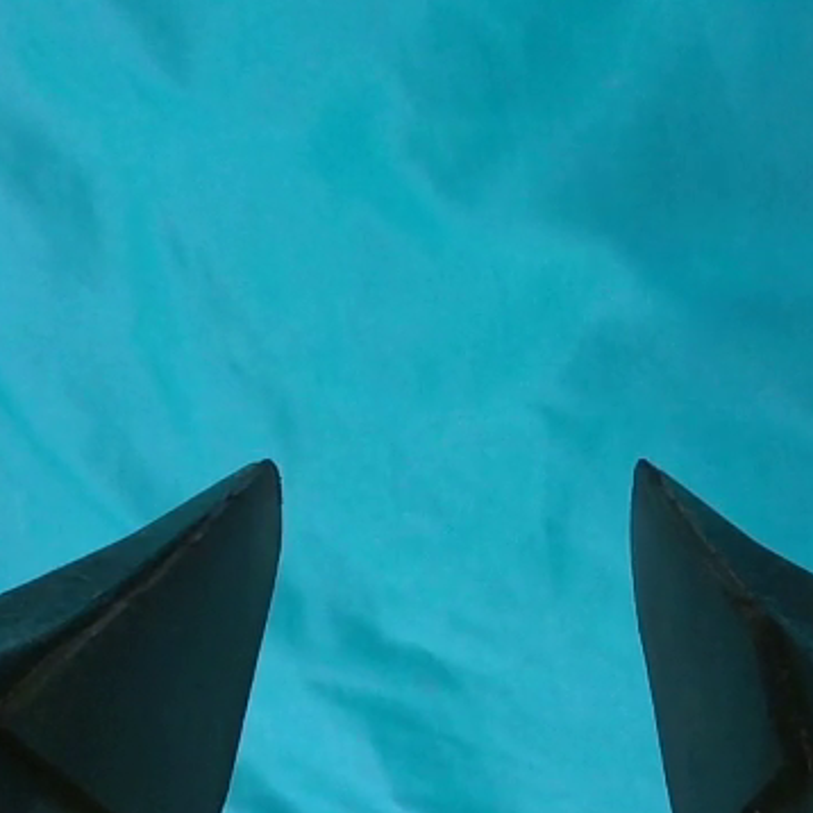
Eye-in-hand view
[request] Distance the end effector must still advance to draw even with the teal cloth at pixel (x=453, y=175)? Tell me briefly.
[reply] Still 9.9cm.
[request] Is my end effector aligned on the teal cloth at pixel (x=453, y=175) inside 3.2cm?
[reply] Yes.
